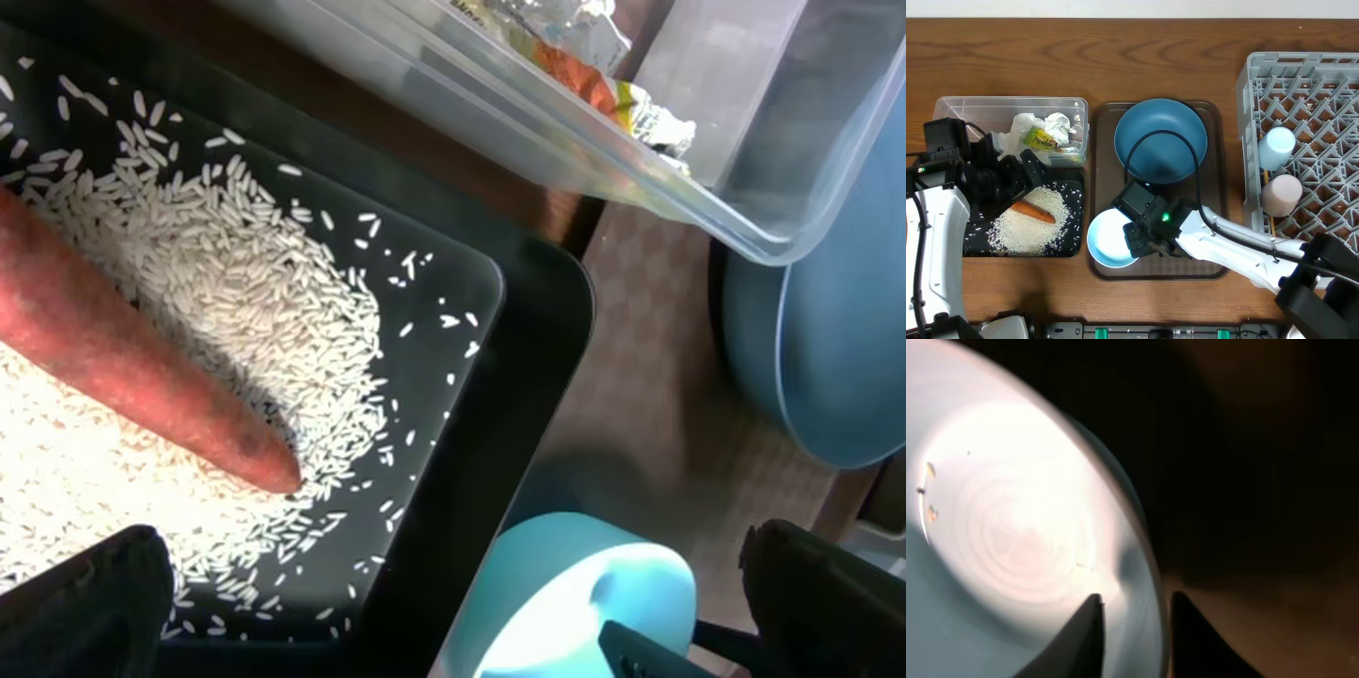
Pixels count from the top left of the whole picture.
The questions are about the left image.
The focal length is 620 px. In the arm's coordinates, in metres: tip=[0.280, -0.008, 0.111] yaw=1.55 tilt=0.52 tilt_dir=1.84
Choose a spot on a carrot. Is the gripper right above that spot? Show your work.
Carrot: pixel (68, 309)
Where the gripper would land: (269, 345)
Offset right in the picture ≈ -0.050 m
Offset up in the picture ≈ 0.023 m
Picture right, in the arm's axes = (cos(yaw), sin(yaw)) = (cos(1.55), sin(1.55)) = (0.021, 1.000)
Picture up, in the arm's axes = (-sin(yaw), cos(yaw)) = (-1.000, 0.021)
Move = offset right × picture right + offset up × picture up = -0.050 × (0.021, 1.000) + 0.023 × (-1.000, 0.021) = (-0.024, -0.050) m
Target = tip + move = (0.280, -0.008) + (-0.024, -0.050) = (0.256, -0.058) m
Length of the move = √((-0.024)² + (-0.050)²) = 0.055 m
Lined up (within 0.02 m)? 0.055 ≥ 0.02, so no
